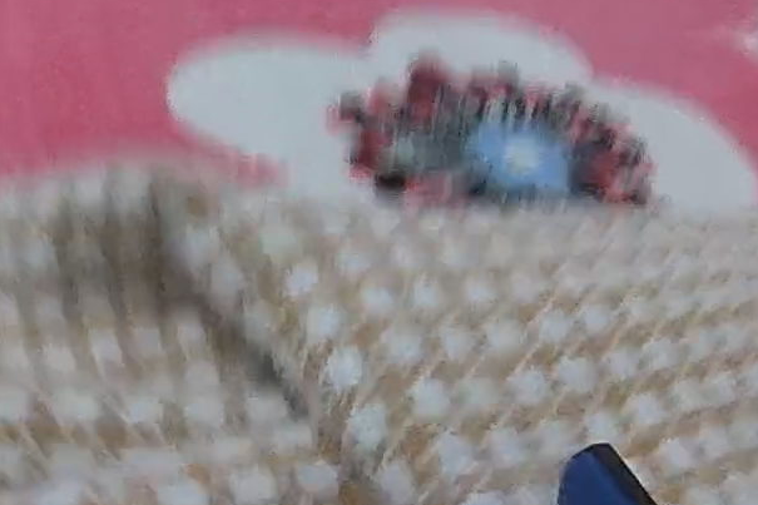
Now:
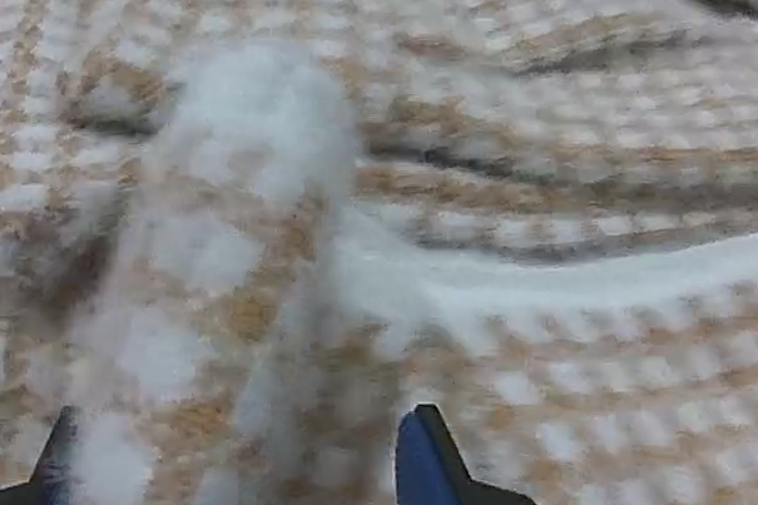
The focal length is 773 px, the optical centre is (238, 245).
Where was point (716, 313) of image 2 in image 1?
out of view
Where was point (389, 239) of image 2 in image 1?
out of view
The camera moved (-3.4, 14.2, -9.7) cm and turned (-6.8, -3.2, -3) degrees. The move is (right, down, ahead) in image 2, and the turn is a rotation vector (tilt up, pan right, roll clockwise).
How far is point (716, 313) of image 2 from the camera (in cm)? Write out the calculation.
In image 1: out of view, so can't triangulate
Depth by eye ≈ 14.2 cm
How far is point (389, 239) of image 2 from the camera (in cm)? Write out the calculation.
In image 1: out of view, so can't triangulate
Depth by eye ≈ 15.4 cm
